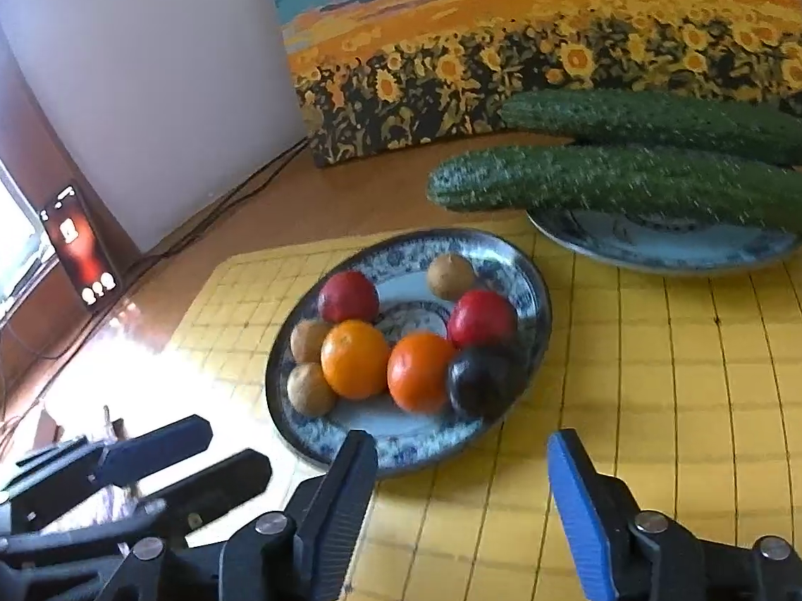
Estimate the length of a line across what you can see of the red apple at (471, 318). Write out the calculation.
Real size ≈ 2.8 cm
Opposite edges: (447, 322), (515, 312)
Apparent size = √((515 − 447)² + (322 − 312)²) = 69 px
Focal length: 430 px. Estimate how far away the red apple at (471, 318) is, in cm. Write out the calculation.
Distance = focal length × real size ÷ apparent size = 430 × 2.8 ÷ 69 = 17.4 cm
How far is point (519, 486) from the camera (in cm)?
15.6
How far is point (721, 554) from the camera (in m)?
0.067
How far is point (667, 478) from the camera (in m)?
0.140
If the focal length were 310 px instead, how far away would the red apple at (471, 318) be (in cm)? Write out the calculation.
Distance = focal length × real size ÷ apparent size = 310 × 2.8 ÷ 69 = 12.6 cm
